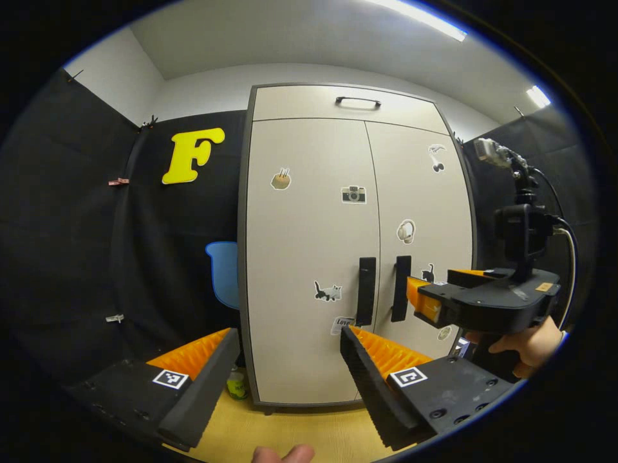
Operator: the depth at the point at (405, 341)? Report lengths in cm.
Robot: 37.2
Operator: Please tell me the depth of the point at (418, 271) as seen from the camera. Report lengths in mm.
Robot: 380
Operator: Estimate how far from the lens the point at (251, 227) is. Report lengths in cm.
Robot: 37.7
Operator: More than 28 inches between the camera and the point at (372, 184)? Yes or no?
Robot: No
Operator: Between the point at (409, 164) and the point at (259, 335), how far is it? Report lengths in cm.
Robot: 52.8
